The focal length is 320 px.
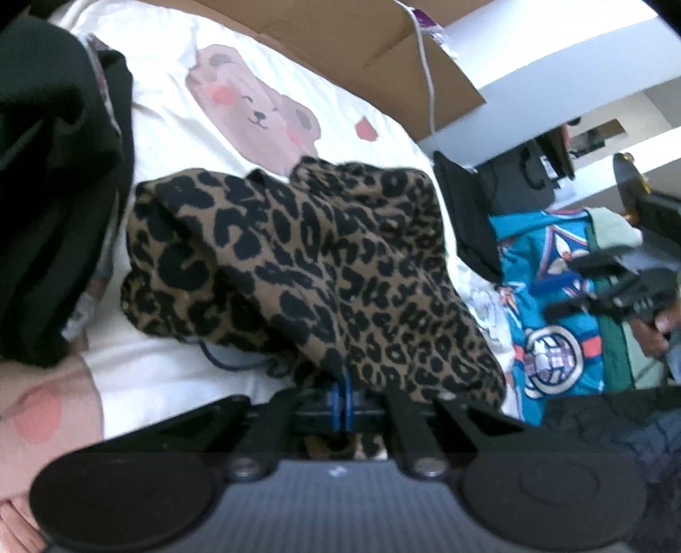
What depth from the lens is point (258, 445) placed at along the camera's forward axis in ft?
0.224

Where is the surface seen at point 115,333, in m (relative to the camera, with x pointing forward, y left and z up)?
(0.159, 0.139, -0.023)

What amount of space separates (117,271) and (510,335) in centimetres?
75.4

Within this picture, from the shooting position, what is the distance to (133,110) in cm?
19.9

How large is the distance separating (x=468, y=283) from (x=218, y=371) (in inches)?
19.71

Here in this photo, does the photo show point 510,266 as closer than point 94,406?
No

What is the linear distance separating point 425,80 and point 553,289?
54.7cm

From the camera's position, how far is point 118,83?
0.174 metres

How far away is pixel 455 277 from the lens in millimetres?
517

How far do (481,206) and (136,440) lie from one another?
32.48 inches

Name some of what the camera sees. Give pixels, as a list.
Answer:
- cloth (549, 298)

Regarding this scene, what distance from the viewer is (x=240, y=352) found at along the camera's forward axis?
21.3 cm

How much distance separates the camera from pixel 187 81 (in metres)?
0.248

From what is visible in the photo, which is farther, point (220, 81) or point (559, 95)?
point (559, 95)

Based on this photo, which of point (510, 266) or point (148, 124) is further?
point (510, 266)

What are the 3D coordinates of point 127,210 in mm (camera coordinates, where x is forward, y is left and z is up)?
(181, 151, 61)

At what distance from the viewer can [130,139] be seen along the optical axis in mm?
185

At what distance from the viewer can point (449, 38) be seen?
0.569 meters
